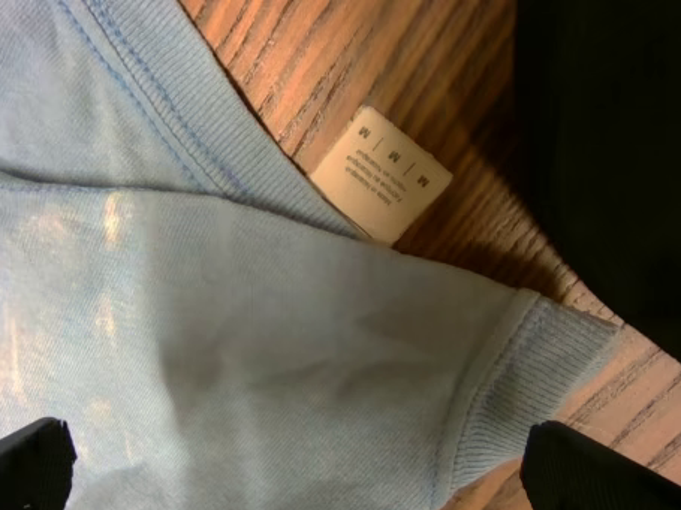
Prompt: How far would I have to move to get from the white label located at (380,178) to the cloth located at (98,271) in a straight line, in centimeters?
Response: About 7.9 centimeters, straight-line.

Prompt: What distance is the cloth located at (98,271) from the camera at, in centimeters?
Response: It's 13.2 centimeters away.

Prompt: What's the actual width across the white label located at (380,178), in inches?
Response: My estimate is 1.0 inches.

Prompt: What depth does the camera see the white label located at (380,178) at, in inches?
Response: It's roughly 4.4 inches from the lens.

